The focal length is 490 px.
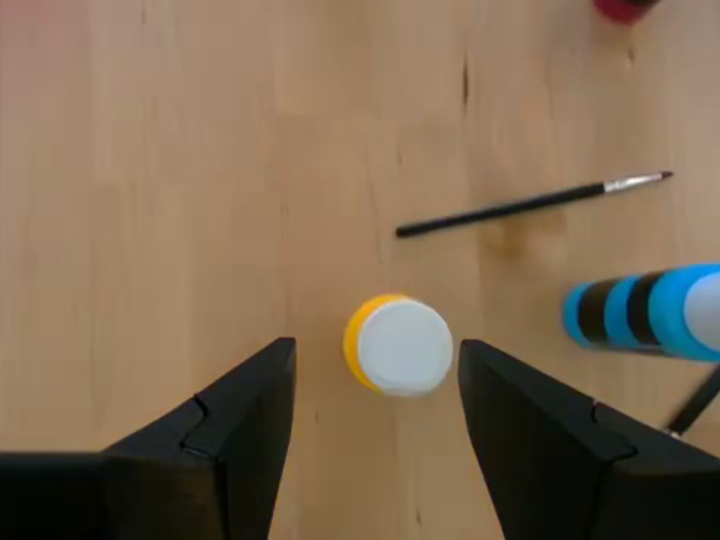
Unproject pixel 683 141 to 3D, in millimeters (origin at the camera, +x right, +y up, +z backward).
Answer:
(166, 66, -258)

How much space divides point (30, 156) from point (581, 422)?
0.875ft

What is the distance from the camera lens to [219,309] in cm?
23.1

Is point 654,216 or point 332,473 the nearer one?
point 332,473

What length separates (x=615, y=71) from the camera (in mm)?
260

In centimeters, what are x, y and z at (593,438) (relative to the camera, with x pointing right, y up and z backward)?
(3.0, -2.2, -6.5)

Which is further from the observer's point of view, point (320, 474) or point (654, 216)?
point (654, 216)

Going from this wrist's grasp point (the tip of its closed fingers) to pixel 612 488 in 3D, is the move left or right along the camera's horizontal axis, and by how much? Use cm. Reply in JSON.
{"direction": "right", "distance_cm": 2.6}

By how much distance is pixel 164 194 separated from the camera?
23.5 cm

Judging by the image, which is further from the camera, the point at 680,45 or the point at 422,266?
the point at 680,45

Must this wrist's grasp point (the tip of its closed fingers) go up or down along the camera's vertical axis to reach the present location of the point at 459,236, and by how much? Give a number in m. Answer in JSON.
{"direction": "up", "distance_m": 0.037}

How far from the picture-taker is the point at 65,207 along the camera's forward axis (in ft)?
0.76

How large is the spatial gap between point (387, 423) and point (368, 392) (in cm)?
1.7

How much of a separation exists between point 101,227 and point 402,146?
155mm

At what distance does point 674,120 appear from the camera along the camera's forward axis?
0.849ft

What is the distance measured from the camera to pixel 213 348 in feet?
0.75

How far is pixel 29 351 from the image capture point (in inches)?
8.73

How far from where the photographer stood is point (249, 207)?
0.24 meters

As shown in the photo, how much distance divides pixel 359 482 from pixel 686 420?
15.9cm

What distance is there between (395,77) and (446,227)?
0.08 metres

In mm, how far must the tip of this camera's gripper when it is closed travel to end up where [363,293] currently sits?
127

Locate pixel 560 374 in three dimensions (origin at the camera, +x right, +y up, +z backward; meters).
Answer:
(0.096, -0.051, -0.239)

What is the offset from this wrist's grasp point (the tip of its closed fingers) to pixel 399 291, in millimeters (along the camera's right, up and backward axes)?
(15, 10, -129)

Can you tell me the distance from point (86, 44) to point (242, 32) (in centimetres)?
8.0

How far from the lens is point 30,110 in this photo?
0.23 metres
